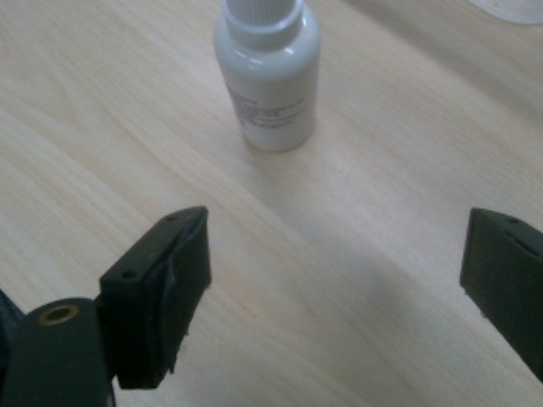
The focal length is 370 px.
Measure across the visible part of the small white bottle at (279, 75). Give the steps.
True size ~ 2.7 cm
Endpoints: (223, 75), (316, 75)
Size in pixels = 316 - 223 = 93 px
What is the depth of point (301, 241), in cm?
13.9
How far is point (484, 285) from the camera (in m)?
0.088
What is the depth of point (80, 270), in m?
0.137
